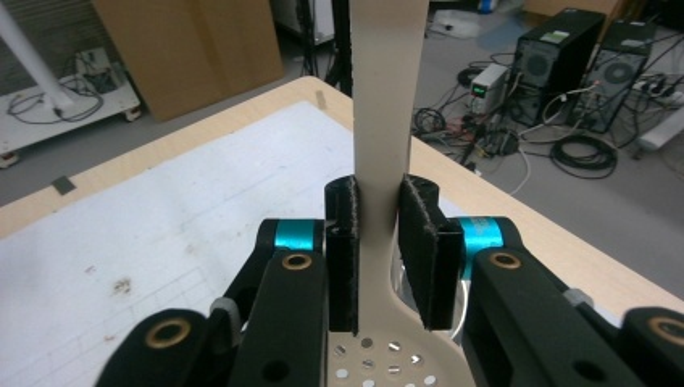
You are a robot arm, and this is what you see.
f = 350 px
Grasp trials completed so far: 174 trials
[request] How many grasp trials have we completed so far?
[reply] 174 trials
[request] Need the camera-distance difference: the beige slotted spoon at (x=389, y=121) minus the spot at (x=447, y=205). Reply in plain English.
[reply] Just about -0.32 meters.
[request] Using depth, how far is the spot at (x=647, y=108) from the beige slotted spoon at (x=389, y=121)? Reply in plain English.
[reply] roughly 2.03 meters
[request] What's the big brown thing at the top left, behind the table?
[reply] It looks like a large brown cardboard box or panel standing on the floor.
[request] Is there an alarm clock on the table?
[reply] No, there's no alarm clock on the table.
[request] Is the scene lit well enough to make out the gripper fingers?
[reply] Yes, the lighting is bright enough to see the gripper fingers clearly.
